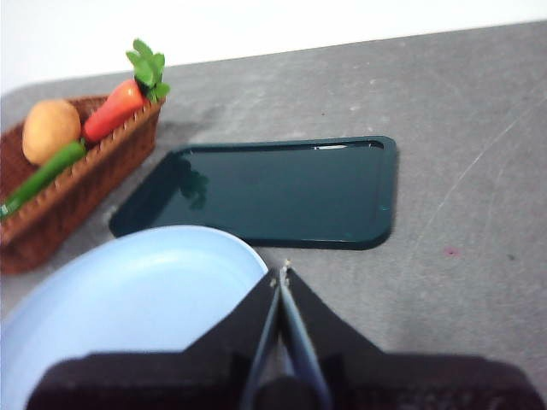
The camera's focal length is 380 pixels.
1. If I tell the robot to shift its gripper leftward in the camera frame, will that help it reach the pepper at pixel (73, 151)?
Yes
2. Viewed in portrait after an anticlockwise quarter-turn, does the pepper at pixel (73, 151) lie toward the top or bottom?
Bottom
